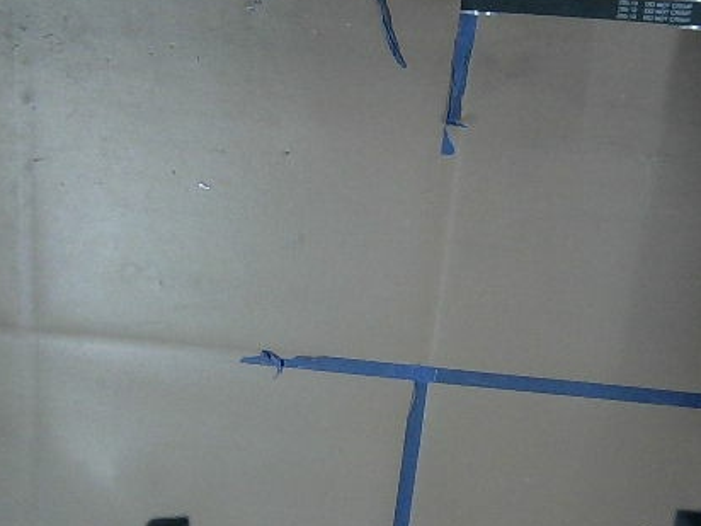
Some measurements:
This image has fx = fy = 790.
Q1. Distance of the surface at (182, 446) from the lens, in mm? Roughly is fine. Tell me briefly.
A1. Depth: 521 millimetres.

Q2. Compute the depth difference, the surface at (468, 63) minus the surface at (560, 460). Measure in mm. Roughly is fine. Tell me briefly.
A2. Approximately -71 millimetres.

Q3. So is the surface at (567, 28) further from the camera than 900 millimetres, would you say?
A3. Nope

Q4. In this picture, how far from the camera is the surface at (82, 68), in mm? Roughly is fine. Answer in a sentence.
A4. It's roughly 451 millimetres from the lens.

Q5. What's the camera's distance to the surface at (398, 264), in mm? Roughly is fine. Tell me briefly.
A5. 475 millimetres or so.

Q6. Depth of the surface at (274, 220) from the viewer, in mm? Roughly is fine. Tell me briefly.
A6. 471 millimetres or so.

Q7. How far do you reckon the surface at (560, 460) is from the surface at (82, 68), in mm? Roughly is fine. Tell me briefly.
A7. About 377 millimetres, straight-line.

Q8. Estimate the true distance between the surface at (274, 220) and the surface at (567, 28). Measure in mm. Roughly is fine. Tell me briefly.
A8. 198 millimetres or so.

